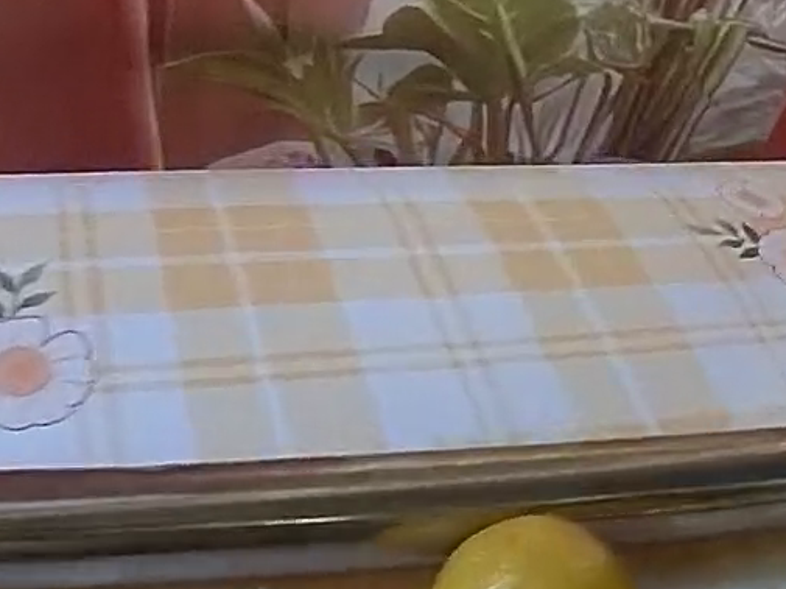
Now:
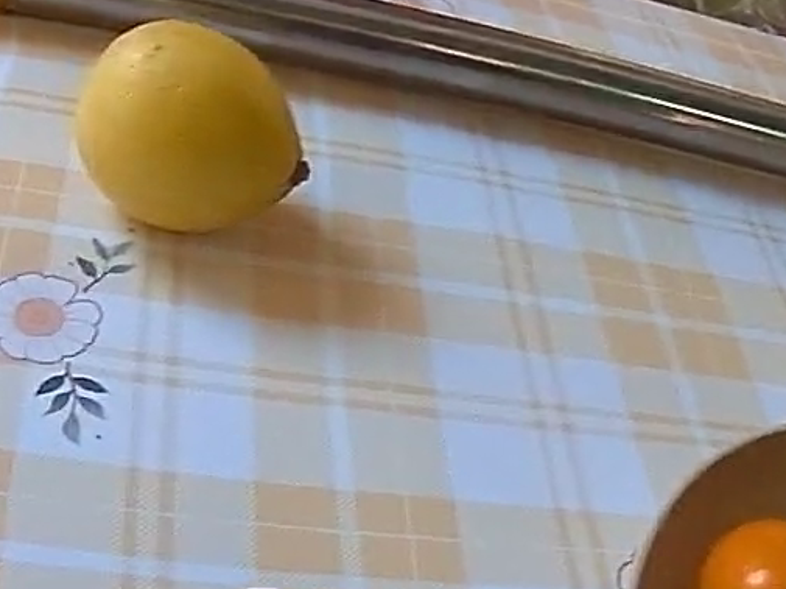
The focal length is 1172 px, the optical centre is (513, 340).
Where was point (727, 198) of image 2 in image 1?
out of view
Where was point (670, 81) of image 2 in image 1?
[415, 474]
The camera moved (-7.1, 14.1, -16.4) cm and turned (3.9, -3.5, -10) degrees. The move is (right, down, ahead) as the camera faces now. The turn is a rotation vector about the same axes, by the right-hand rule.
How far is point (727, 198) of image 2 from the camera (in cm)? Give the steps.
In image 1: out of view, so can't triangulate
Depth ~ 43.3 cm
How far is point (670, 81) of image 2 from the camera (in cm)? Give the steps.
In image 1: (415, 474)
Lens distortion: small
With the camera's turn undone = (415, 474) rotated by (-3.9, 3.5, 10) degrees = (457, 542)
Disparity in y = 542 - 81 = 461 px
Pixels from centre = 542 - 340 = 202 px
Depth = (focal length * move down - pixels from centre * move ahead) / disparity = (1172 * 14.1 - 202 * (-16.4)) / 461 = (16525.2 - (-3312.8)) / 461 = 19838 / 461 = 43.0 cm
